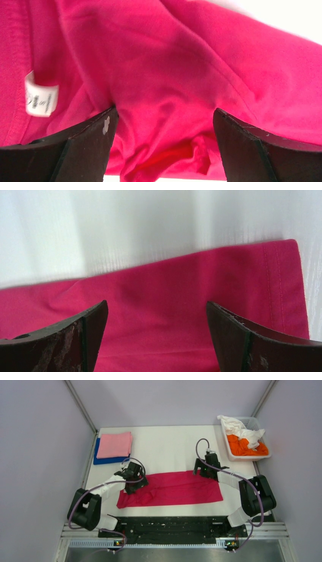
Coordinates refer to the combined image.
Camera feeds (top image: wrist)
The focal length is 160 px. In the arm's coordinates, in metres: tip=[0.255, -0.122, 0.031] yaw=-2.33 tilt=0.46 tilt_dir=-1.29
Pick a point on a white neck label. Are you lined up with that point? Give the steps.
White neck label: at (40, 99)
Spot straight below the gripper: (163, 110)
Offset right in the image ≈ -0.091 m
Offset up in the image ≈ 0.027 m
Image right, in the arm's axes = (cos(yaw), sin(yaw)) = (cos(-2.33), sin(-2.33)) = (-0.688, -0.725)
Image up, in the arm's axes = (-sin(yaw), cos(yaw)) = (0.725, -0.688)
Move = offset right × image right + offset up × image up = -0.091 × (-0.688, -0.725) + 0.027 × (0.725, -0.688) = (0.082, 0.047) m
Target = tip + move = (0.255, -0.122) + (0.082, 0.047) = (0.337, -0.075) m
Length of the move = √(0.082² + 0.047²) = 0.095 m
Lined up (within 0.02 m)? 0.095 ≥ 0.02, so no
